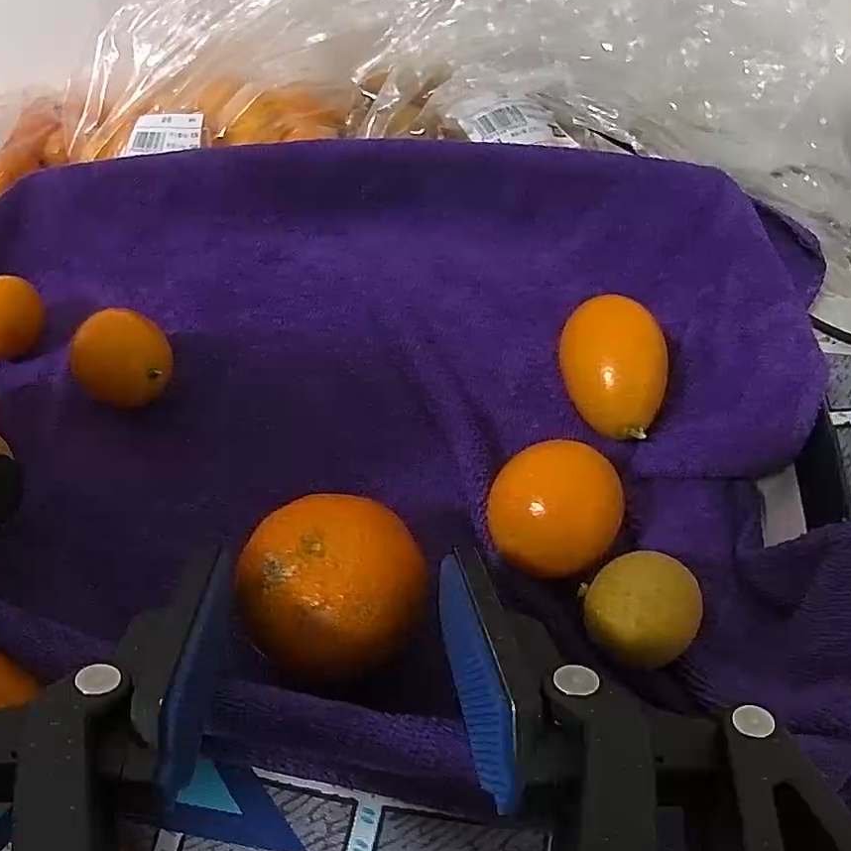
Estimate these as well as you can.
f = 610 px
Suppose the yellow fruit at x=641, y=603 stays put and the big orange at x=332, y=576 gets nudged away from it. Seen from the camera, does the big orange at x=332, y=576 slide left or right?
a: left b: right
a: left
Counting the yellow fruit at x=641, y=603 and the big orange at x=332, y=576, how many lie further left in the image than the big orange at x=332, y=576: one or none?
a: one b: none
b: none
